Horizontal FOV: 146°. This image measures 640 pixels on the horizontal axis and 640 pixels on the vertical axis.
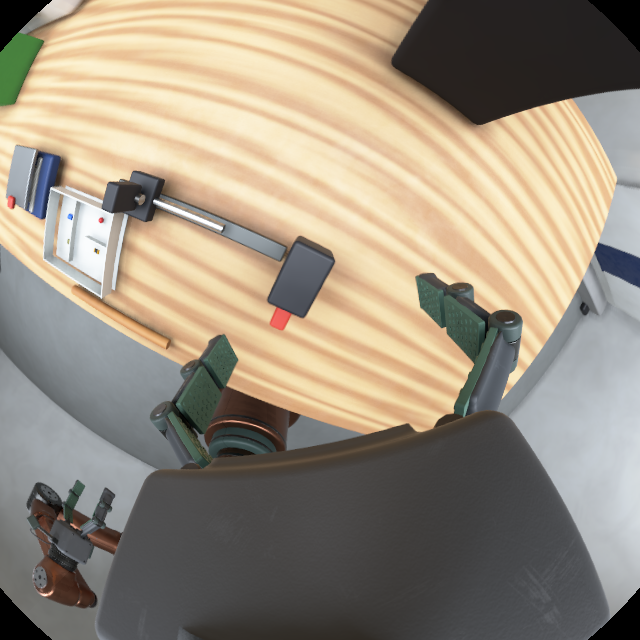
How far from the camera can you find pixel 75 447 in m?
1.468

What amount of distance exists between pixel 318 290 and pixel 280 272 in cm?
4.6

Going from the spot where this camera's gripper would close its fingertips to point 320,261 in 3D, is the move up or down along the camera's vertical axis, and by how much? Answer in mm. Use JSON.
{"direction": "up", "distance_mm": 62}

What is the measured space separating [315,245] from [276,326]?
0.107 m

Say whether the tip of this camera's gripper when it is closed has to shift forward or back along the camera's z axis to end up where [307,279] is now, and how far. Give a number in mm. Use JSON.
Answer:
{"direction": "forward", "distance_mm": 99}

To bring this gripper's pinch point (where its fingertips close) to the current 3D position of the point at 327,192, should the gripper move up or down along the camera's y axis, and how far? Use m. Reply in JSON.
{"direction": "up", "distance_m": 0.185}

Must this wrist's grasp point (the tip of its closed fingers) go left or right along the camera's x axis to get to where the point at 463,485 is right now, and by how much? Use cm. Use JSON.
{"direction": "right", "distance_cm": 2.2}

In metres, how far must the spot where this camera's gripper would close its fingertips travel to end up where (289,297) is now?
0.116

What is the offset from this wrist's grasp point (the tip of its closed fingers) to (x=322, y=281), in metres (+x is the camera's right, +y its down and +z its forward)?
(0.002, -0.042, 0.101)

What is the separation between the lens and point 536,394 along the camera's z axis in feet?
4.905

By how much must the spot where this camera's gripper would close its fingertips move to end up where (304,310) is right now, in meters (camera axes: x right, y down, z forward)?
(-0.018, -0.011, 0.115)

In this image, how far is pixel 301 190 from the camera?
0.329m

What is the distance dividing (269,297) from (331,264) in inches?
3.08

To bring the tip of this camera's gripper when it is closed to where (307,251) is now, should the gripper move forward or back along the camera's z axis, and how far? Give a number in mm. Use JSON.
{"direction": "forward", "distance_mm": 86}

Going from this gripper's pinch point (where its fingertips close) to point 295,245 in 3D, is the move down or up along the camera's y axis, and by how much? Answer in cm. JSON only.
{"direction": "up", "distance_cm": 7.8}

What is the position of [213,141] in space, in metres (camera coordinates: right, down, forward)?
(-0.160, -0.268, 0.287)

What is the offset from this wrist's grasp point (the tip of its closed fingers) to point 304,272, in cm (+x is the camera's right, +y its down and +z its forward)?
(-1.7, -5.1, 9.6)

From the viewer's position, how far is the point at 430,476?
0.108ft

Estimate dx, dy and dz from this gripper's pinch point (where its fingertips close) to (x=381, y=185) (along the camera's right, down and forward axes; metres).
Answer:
(0.090, -0.199, 0.156)

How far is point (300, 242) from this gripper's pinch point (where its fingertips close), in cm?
11.9
